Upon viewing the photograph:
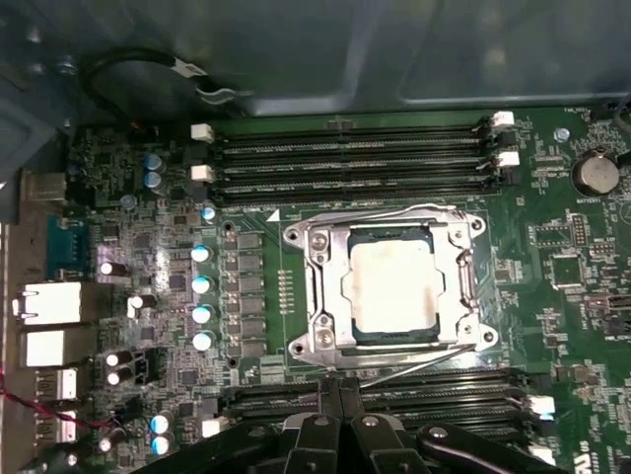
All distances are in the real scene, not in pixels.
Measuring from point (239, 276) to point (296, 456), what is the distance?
0.369 feet

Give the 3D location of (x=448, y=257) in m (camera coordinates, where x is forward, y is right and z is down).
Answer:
(0.193, 0.066, 0.007)

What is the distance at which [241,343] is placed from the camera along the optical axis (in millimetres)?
188

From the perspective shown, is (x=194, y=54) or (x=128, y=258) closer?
(x=194, y=54)

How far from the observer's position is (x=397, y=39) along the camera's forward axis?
152 mm

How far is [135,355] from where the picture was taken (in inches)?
7.06

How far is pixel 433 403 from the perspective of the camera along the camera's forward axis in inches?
7.37

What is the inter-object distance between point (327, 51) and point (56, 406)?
0.193 metres

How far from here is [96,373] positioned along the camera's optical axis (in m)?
0.187

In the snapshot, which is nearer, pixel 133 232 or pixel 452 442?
pixel 452 442

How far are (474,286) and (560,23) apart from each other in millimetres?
116

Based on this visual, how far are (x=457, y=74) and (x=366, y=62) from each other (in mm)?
46

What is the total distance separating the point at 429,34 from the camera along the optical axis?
5.90 inches

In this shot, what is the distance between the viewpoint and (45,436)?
0.555 feet

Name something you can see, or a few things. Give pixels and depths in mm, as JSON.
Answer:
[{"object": "motherboard", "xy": [552, 286], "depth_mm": 200}, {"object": "cpu", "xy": [392, 286], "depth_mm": 189}]

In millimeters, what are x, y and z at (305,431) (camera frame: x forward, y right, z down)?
(102, -2, 50)

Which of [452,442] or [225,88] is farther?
[225,88]

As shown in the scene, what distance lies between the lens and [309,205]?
0.201 m
